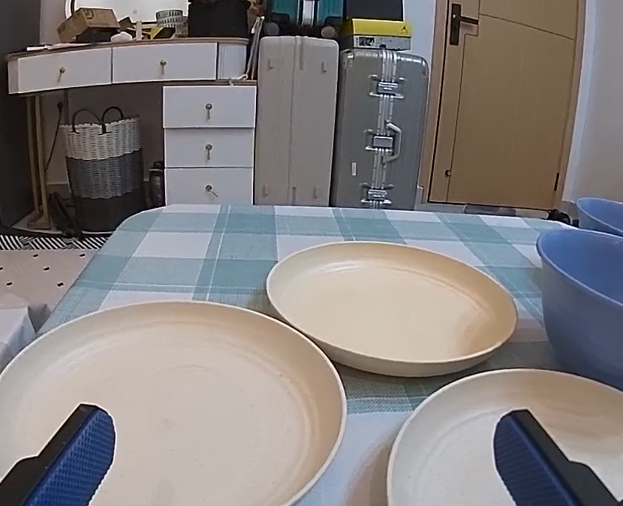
| viewer distance to point (353, 203) | 219.5 cm. |
| measured depth of point (34, 408) | 26.3 cm. |
| further back: point (554, 171) or point (226, 268) | Point (554, 171). |
| est. distance point (15, 258) to point (353, 203) | 158.7 cm. |
| dist point (226, 268) to point (34, 408) | 29.1 cm. |
| sensor-to-point (572, 362) distance | 33.7 cm. |
| sensor-to-point (260, 338) distance | 35.2 cm. |
